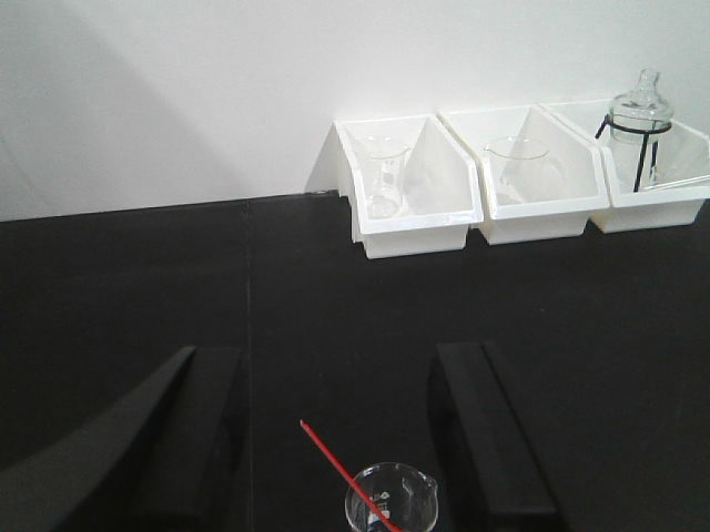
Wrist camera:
Question: Relative to the camera, is the spot at 688,96 farther off than the spot at 362,41?
1: No
2: Yes
Answer: 2

Question: How far is the spot at 217,17 from me, looking through this camera?
1: 110 mm
2: 383 mm
3: 714 mm
4: 206 mm
Answer: 3

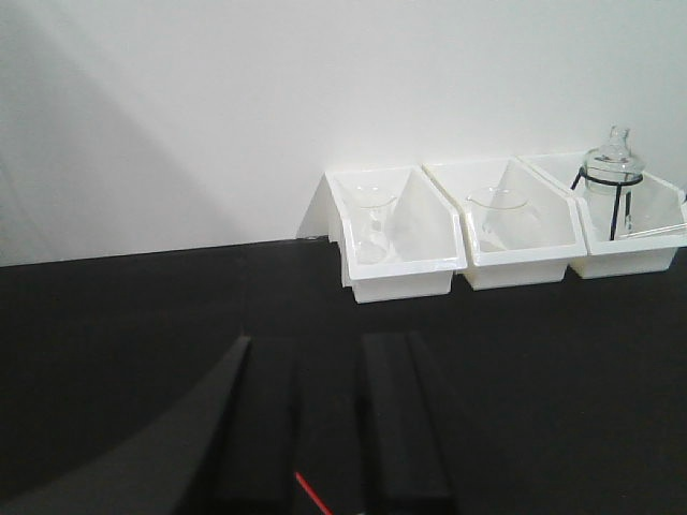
Question: Relative to the camera, is the spot at 471,115 farther off than the spot at 462,445?
1: No
2: Yes
Answer: 2

Question: How far is the spot at 342,103 from me, looking through this camera?
1: 392 mm
2: 791 mm
Answer: 2

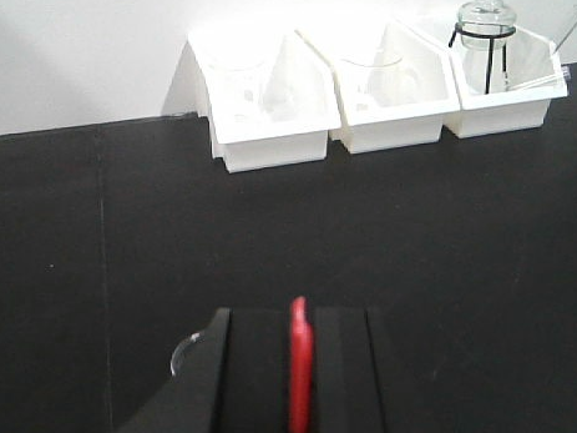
Question: Relative to the camera, is the spot at 232,63 farther off than the spot at 272,288?
1: Yes
2: No
Answer: 1

Question: How far is the spot at 474,292 from me, looking through this camera?
1: 1164 mm
2: 2407 mm
3: 563 mm
4: 4977 mm
Answer: 3

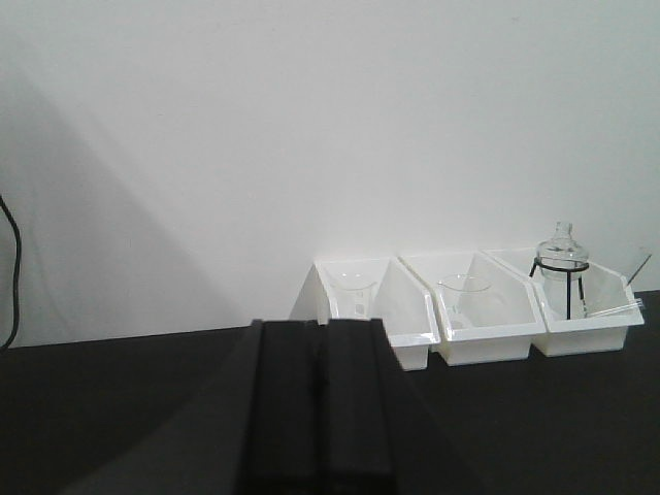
Question: How far is the spot at 258,271 from me, looking through this camera?
1: 466 mm
2: 912 mm
3: 239 mm
4: 1781 mm
Answer: 2

